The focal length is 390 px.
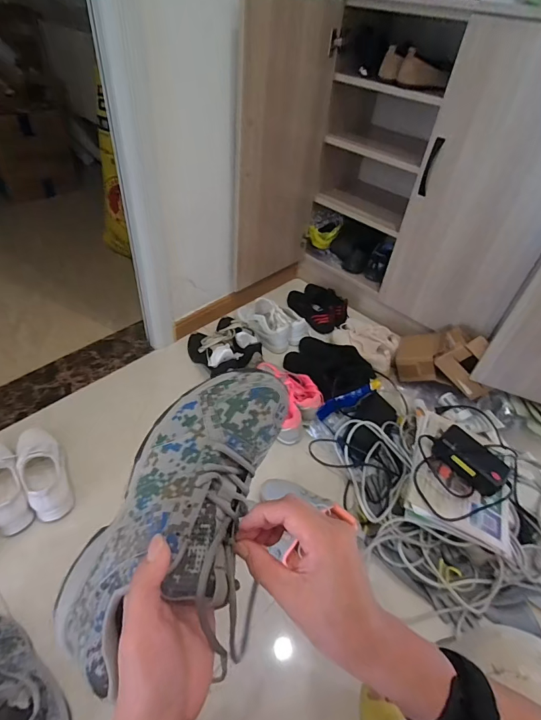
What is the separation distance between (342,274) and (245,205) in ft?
1.673

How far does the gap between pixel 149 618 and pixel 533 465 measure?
105.5 centimetres

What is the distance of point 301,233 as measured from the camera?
1490 millimetres

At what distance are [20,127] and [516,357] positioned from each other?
7.886 ft

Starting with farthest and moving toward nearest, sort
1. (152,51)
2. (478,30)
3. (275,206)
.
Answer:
1. (275,206)
2. (478,30)
3. (152,51)

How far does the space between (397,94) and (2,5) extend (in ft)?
6.364

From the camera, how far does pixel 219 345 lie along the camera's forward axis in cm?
116.3

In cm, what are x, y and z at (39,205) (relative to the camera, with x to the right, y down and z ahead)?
(-127.6, -85.1, 211.7)

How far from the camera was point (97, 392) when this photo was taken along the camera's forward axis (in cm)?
115.8

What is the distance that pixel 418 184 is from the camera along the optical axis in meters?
1.097

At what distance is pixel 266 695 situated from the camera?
678mm

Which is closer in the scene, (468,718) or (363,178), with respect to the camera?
(468,718)

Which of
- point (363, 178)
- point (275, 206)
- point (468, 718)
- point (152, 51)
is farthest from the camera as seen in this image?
point (363, 178)

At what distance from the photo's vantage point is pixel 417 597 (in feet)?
2.649

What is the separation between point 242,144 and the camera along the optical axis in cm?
103.7

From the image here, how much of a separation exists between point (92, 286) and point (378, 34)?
1.277 meters

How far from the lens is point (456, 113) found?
964mm

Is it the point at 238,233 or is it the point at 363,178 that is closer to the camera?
the point at 238,233

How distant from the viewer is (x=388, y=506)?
35.29 inches

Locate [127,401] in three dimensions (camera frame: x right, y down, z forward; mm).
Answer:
(-448, 130, 1204)

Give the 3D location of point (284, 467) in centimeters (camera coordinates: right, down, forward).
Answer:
(3.8, 29.2, 104.4)

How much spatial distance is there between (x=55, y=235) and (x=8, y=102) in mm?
671

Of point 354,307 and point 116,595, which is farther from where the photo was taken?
point 354,307
